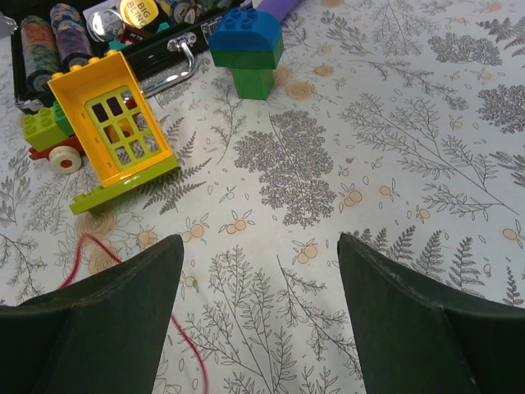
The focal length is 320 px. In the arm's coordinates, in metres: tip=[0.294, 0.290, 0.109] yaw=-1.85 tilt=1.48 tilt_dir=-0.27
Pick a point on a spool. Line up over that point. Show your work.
Spool: pixel (38, 47)
Where the gripper would land: (281, 303)
Error right in the image: about -0.287 m
Error up in the image: about 0.312 m
Image right, in the arm's axes = (cos(yaw), sin(yaw)) = (cos(-1.85), sin(-1.85)) = (-0.276, -0.961)
Image up, in the arm's axes = (-sin(yaw), cos(yaw)) = (0.961, -0.276)
Move = error right * image right + error up * image up = -0.287 * (-0.276, -0.961) + 0.312 * (0.961, -0.276) = (0.379, 0.190) m
Goal = tip + move = (0.294, 0.290) + (0.379, 0.190) = (0.673, 0.480) m
Distance to move = sqrt(0.379^2 + 0.190^2) = 0.424 m
Lined up before moving (within 0.02 m)? 0.424 >= 0.02, so no
